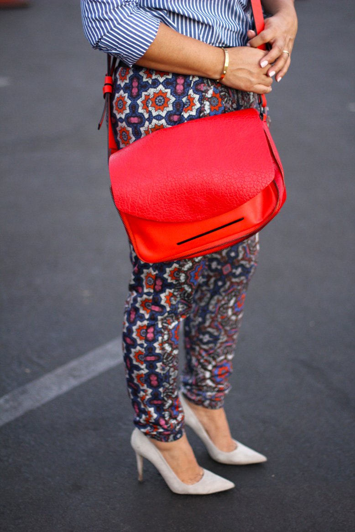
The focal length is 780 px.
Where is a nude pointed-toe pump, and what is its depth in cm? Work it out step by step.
Position in the image: (168, 472)
Edges: (130, 442), (229, 489)
Size in pixels = √((229 − 130)² + (489 − 442)²) = 110 px
Physical size ≈ 24.1 cm
Distance from the camera = focal length × physical size ÷ size in pixels = 780 × 24.1 ÷ 110 = 170.9 cm
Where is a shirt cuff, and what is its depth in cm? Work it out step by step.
Position in the image: (130, 36)
Edges: (109, 53), (155, 17)
Size in pixels = √((155 − 109)² + (53 − 17)²) = 58 px
Physical size ≈ 10.9 cm
Distance from the camera = focal length × physical size ÷ size in pixels = 780 × 10.9 ÷ 58 = 146.6 cm
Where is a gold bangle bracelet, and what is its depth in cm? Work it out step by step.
Position in the image: (226, 64)
Edges: (221, 80), (226, 48)
Size in pixels = √((226 − 221)² + (80 − 48)²) = 32 px
Physical size ≈ 6.3 cm
Distance from the camera = focal length × physical size ÷ size in pixels = 780 × 6.3 ÷ 32 = 153.6 cm
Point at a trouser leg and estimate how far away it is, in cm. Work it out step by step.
Position in the image: (157, 342)
Edges: (151, 436), (160, 264)
Size in pixels = √((160 − 151)² + (436 − 264)²) = 172 px
Physical size ≈ 35.9 cm
Distance from the camera = focal length × physical size ÷ size in pixels = 780 × 35.9 ÷ 172 = 162.8 cm
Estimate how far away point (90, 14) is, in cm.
144.8
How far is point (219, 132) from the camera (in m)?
1.48
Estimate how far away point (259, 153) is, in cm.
148.9
